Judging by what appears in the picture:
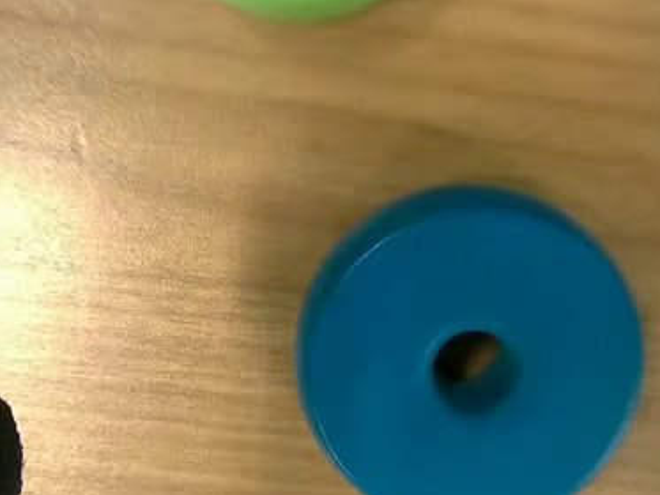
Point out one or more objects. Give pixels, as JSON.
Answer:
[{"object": "dark blue ring", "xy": [551, 375]}]

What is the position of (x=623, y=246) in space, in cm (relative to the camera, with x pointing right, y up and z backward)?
(6.2, 0.0, -14.5)

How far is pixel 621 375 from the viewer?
13.0 centimetres

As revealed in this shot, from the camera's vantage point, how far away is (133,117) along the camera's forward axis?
0.468 ft

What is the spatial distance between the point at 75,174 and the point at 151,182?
0.054 ft

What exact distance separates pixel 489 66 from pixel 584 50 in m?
0.020

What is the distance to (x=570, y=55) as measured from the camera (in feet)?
0.451

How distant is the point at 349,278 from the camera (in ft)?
0.420

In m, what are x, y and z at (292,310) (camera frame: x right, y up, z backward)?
(-0.008, -0.013, -0.150)

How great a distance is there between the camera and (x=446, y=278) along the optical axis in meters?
0.128

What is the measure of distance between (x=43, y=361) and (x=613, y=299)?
11.9 cm

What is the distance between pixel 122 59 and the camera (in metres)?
0.140

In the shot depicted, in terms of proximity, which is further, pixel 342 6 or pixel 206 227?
pixel 206 227

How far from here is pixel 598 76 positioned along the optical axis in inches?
5.44

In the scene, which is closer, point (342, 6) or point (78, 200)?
point (342, 6)

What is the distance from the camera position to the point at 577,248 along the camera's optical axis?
0.414 ft

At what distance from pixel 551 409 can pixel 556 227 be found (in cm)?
3.5
